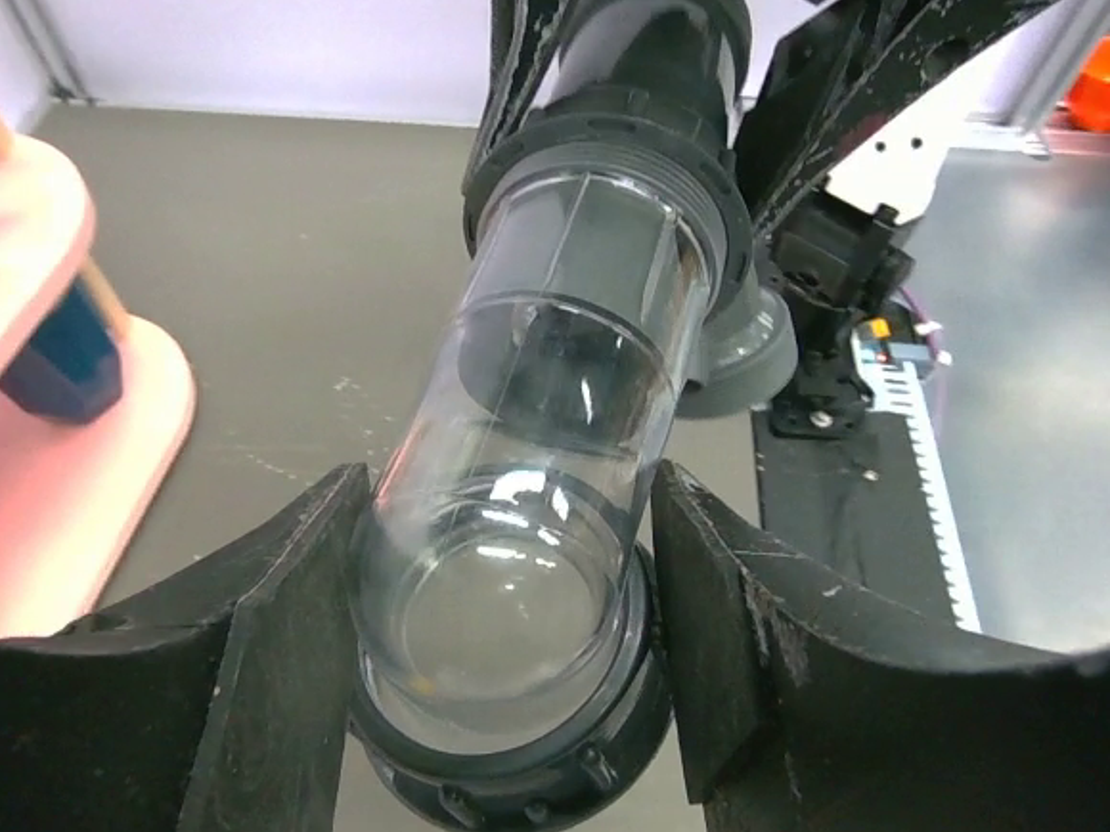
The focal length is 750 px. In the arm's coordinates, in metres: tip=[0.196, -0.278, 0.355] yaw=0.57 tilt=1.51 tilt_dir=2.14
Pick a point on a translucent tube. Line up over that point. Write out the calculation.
Translucent tube: pixel (494, 538)
Going straight down, the gripper lands at: (512, 483)
Offset right in the image ≈ -0.001 m
Offset up in the image ≈ -0.026 m
Image right, in the arm's axes = (cos(yaw), sin(yaw)) = (cos(0.57), sin(0.57)) = (0.842, 0.540)
Image up, in the arm's axes = (-sin(yaw), cos(yaw)) = (-0.540, 0.842)
Move = offset right × image right + offset up × image up = -0.001 × (0.842, 0.540) + (-0.026) × (-0.540, 0.842) = (0.013, -0.022) m
Target = tip + move = (0.196, -0.278) + (0.013, -0.022) = (0.209, -0.300) m
Length of the move = √(0.013² + (-0.022)²) = 0.026 m
Lined up already (within 0.02 m)? 0.026 ≥ 0.02, so no
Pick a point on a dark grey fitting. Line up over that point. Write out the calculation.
Dark grey fitting: pixel (538, 788)
Going straight down, the gripper lands at: (512, 483)
Offset right in the image ≈ 0.005 m
Offset up in the image ≈ -0.054 m
Image right, in the arm's axes = (cos(yaw), sin(yaw)) = (cos(0.57), sin(0.57)) = (0.842, 0.540)
Image up, in the arm's axes = (-sin(yaw), cos(yaw)) = (-0.540, 0.842)
Move = offset right × image right + offset up × image up = 0.005 × (0.842, 0.540) + (-0.054) × (-0.540, 0.842) = (0.033, -0.043) m
Target = tip + move = (0.196, -0.278) + (0.033, -0.043) = (0.229, -0.321) m
Length of the move = √(0.033² + (-0.043)²) = 0.054 m
Lined up already (within 0.02 m)? 0.054 ≥ 0.02, so no
